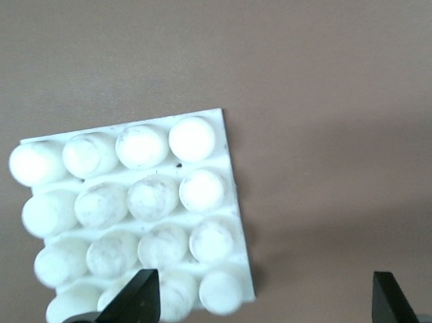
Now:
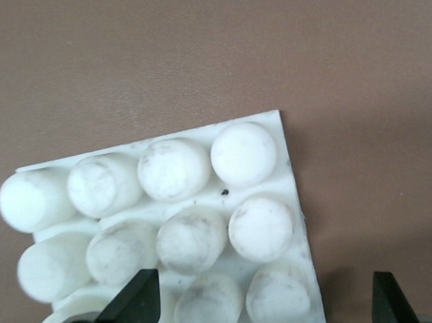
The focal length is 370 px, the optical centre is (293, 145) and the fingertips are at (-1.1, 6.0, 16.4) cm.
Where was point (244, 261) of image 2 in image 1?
[189, 214]
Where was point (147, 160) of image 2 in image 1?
[123, 139]
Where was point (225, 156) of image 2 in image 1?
[179, 139]
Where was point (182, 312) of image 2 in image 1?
[143, 247]
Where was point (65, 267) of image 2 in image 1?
[58, 212]
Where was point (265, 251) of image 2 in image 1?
[204, 207]
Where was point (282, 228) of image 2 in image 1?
[216, 192]
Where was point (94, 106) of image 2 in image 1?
[83, 96]
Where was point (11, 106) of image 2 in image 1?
[18, 92]
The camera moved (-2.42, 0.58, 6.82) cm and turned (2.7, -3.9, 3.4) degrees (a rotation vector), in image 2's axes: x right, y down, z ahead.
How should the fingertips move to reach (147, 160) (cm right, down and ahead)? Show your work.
In image 1: (123, 139)
Lens distortion: small
With the camera's turn undone = (123, 139) rotated by (-2.7, 3.9, -3.4) degrees = (153, 165)
Disparity in x = 153 - 147 = 6 px, too small to triangulate
Estimated depth ≈ 15.2 cm
Right of the camera = (x - centre x) · depth / focal length = (147 - 293) · 15.2 / 370 = -6.0 cm
Down from the camera = (y - centre y) · depth / focal length = (160 - 145) · 15.2 / 370 = 0.6 cm
From the fingertips = (right, down, depth) - fingertips = (-6.0, 0.6, 15.2) - (-1.1, 6.0, 16.4) = (-4.9, -5.4, -1.2) cm
Between the fingers? no
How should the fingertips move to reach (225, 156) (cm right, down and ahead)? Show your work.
In image 1: (179, 139)
Lens distortion: small
With the camera's turn undone = (179, 139) rotated by (-2.7, 3.9, -3.4) degrees = (206, 162)
Disparity in x = 206 - 225 = -19 px
Pixels from centre = 206 - 293 = -87 px
Depth = (focal length · move right - pixels from centre · move ahead) / disparity = (370 · (-2.42) - (-87) · 6.82) / (-19) = (-895.4 - (-593.34)) / (-19) = -302.06 / (-19) = 15.9 cm
Right of the camera = (x - centre x) · depth / focal length = (225 - 293) · 15.9 / 370 = -2.9 cm
Down from the camera = (y - centre y) · depth / focal length = (156 - 145) · 15.9 / 370 = 0.5 cm
From the fingertips = (right, down, depth) - fingertips = (-2.9, 0.5, 15.9) - (-1.1, 6.0, 16.4) = (-1.8, -5.5, -0.5) cm
Between the fingers? no
